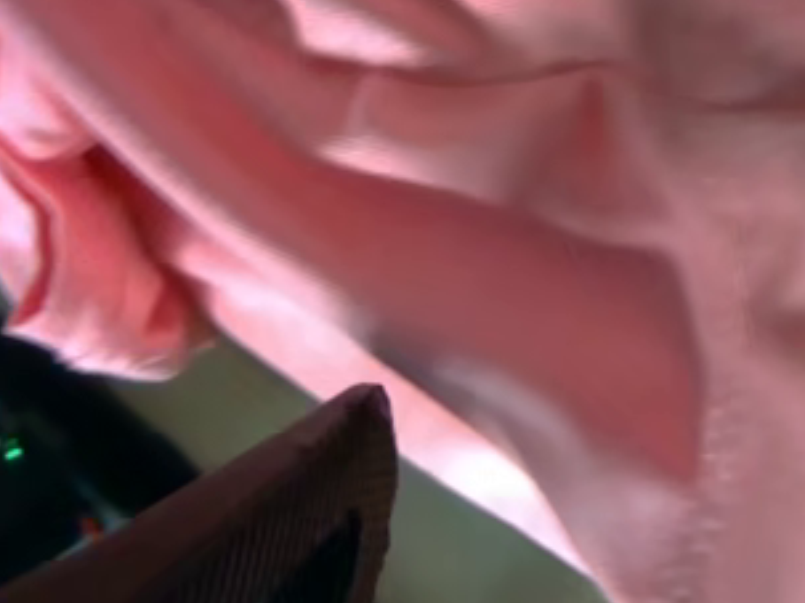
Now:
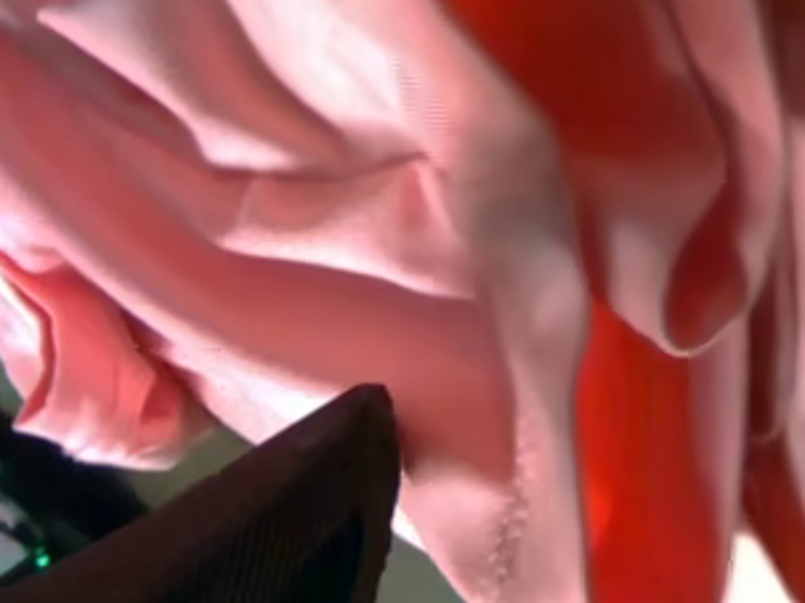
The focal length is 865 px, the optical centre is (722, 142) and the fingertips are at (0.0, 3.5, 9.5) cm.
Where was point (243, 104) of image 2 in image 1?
out of view
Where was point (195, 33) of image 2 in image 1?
out of view
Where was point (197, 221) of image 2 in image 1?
[287, 123]
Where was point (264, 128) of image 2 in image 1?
[383, 12]
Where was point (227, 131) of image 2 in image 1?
[334, 11]
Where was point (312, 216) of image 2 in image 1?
[443, 129]
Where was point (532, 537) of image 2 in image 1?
[732, 557]
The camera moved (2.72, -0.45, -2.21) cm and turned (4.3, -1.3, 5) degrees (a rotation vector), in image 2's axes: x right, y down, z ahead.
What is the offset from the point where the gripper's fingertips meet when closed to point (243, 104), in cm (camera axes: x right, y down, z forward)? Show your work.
In image 1: out of view, so can't triangulate
Estimated depth ≈ 10.4 cm
Right of the camera = (x - centre x) × depth / focal length = (243 - 722) × 10.4 / 865 = -5.8 cm
Down from the camera = (y - centre y) × depth / focal length = (104 - 142) × 10.4 / 865 = -0.5 cm
From the fingertips = (right, down, depth) - fingertips = (-5.8, -0.5, 10.4) - (0.0, 3.5, 9.5) = (-5.8, -4.0, 0.9) cm
Would the fingertips close on that exact spot? no
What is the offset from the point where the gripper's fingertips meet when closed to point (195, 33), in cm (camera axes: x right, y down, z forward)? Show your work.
In image 1: out of view, so can't triangulate
Estimated depth ≈ 10.5 cm
Right of the camera = (x - centre x) × depth / focal length = (195 - 722) × 10.5 / 865 = -6.4 cm
Down from the camera = (y - centre y) × depth / focal length = (33 - 142) × 10.5 / 865 = -1.3 cm
From the fingertips = (right, down, depth) - fingertips = (-6.4, -1.3, 10.5) - (0.0, 3.5, 9.5) = (-6.4, -4.8, 1.0) cm
Would the fingertips close on that exact spot? no
